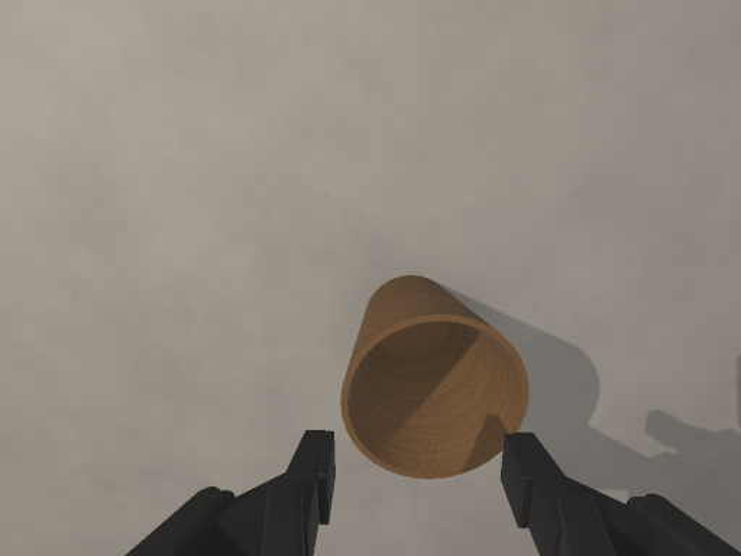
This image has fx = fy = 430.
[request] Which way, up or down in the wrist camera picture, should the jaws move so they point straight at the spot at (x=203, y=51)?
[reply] up
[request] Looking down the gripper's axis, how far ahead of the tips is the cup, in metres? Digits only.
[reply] 0.126
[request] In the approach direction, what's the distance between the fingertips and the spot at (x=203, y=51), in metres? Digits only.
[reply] 0.146
